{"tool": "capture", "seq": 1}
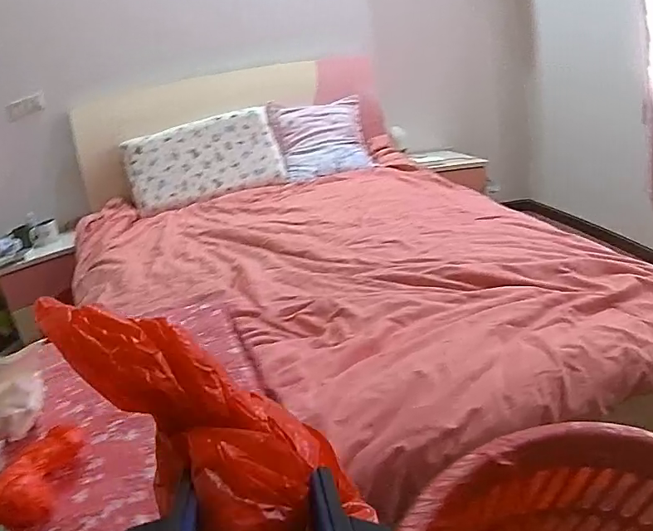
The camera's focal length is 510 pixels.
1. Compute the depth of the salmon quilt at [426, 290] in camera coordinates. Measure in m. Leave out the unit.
1.15
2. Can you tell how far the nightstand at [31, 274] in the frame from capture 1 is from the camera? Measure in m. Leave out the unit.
1.91
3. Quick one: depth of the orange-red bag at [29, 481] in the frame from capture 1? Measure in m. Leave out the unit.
0.26
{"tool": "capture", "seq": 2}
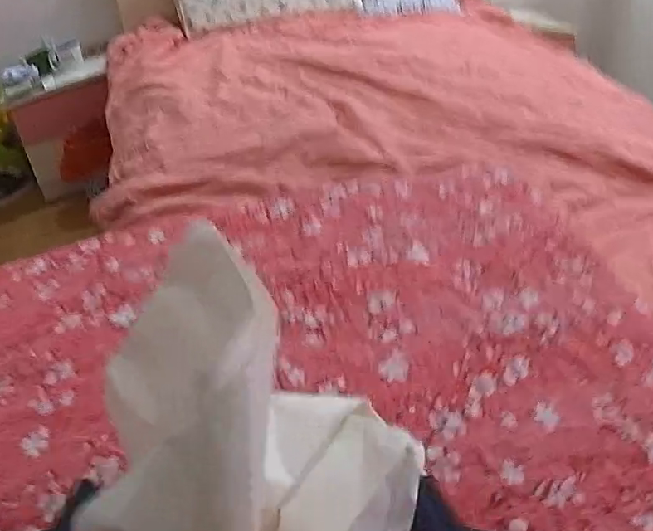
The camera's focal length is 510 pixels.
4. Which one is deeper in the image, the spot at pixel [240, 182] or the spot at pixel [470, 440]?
spot at pixel [240, 182]
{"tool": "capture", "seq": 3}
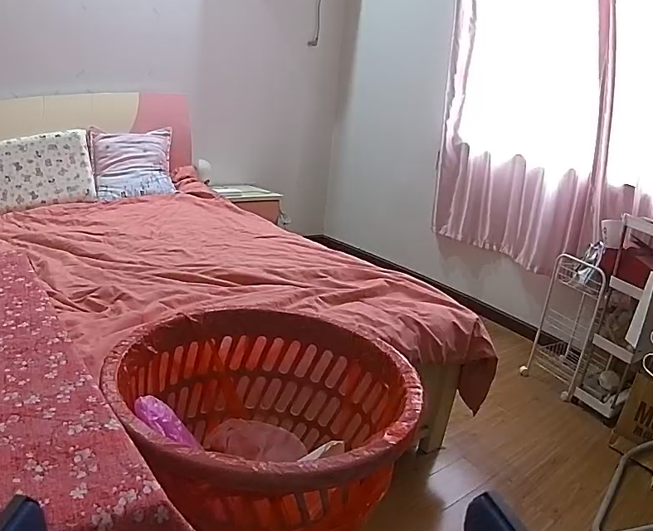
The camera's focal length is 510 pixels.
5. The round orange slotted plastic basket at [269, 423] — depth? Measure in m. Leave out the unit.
0.57
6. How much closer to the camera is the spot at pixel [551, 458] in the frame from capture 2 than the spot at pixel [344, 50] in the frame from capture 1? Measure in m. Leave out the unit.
2.39
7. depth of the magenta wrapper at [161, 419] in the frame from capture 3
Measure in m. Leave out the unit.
0.36
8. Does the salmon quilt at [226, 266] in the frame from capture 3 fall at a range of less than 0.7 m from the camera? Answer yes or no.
no
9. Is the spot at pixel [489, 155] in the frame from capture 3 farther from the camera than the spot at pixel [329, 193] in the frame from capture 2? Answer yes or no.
yes
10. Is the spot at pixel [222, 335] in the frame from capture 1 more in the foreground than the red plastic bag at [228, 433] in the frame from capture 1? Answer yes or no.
no
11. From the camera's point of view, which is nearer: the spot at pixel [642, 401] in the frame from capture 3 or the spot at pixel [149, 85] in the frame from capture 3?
spot at pixel [642, 401] in the frame from capture 3
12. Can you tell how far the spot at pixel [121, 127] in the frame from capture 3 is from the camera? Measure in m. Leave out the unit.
2.50
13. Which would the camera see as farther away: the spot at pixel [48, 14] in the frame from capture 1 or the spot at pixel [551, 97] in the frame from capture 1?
spot at pixel [551, 97] in the frame from capture 1
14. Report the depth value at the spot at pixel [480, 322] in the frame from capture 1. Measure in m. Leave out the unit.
0.95
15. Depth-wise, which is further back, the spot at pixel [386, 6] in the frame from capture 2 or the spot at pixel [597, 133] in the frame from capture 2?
spot at pixel [386, 6] in the frame from capture 2
